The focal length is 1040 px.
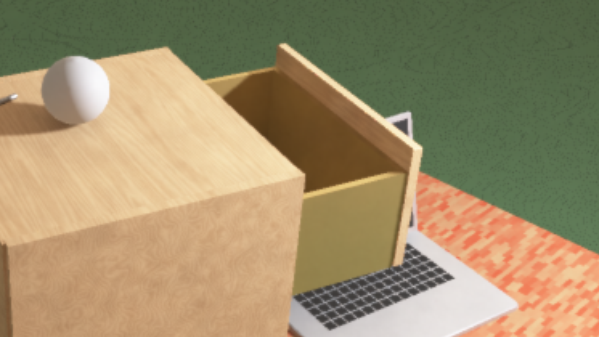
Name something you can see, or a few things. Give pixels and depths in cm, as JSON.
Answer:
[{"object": "ball", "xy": [74, 90], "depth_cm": 102.7}]

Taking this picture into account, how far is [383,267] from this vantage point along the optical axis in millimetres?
1197

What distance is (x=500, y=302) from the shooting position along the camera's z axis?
1730mm

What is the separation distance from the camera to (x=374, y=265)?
1.188 meters

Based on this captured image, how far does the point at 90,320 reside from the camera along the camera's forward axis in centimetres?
97.5

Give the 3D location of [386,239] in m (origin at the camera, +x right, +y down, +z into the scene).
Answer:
(0.093, 0.079, 1.176)

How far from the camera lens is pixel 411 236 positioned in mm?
1861

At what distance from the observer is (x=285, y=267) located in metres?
1.081

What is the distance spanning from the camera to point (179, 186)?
99.1 cm

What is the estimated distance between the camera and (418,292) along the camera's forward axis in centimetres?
172.6
